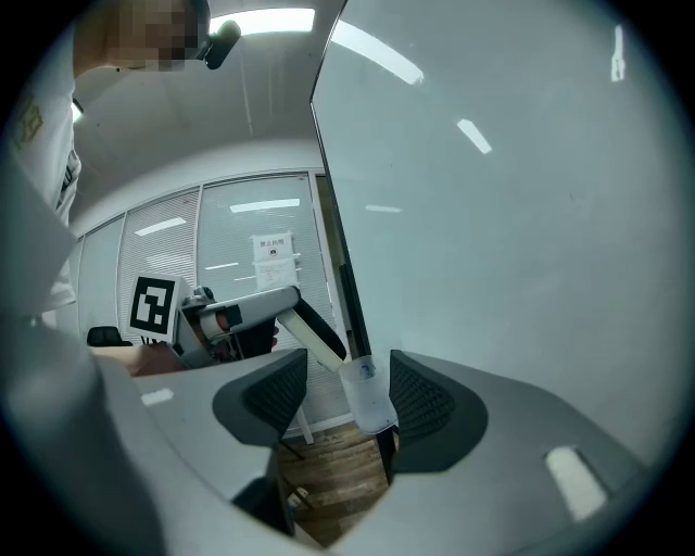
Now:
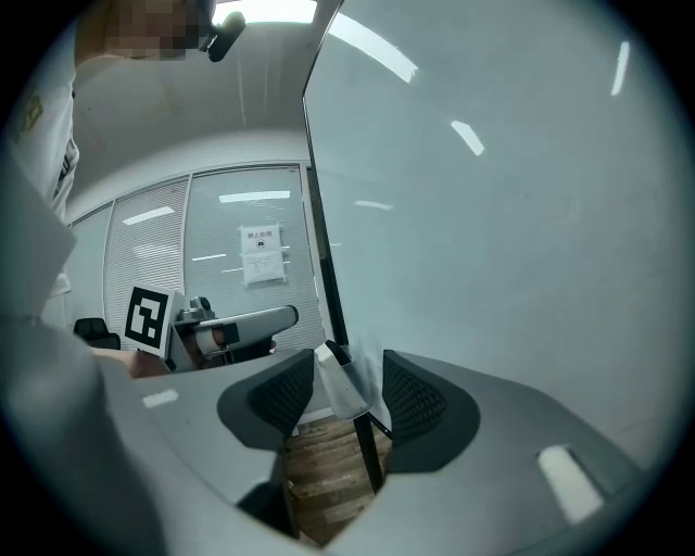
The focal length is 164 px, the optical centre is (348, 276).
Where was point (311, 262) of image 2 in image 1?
[323, 268]
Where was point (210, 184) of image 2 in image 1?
[220, 194]
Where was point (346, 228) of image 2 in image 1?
[366, 232]
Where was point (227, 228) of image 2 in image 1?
[239, 237]
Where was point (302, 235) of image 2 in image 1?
[313, 241]
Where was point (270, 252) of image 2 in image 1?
[283, 260]
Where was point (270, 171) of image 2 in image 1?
[280, 179]
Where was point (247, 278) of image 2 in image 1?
[260, 286]
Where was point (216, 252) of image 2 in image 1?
[229, 261]
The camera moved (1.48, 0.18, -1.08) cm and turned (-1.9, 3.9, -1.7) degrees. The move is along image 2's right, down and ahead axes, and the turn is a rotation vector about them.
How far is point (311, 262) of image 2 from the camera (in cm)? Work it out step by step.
In image 1: (323, 268)
Lens distortion: small
Corrected for the turn = (323, 268) rotated by (1.9, -3.9, 1.7) degrees = (312, 261)
Parallax in x = 312 − 311 = 1 px, too small to triangulate
Depth by eye ≈ 133.3 cm
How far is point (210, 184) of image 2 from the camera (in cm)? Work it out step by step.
In image 1: (220, 194)
Lens distortion: too large to triangulate
Depth by eye ≈ 110.4 cm
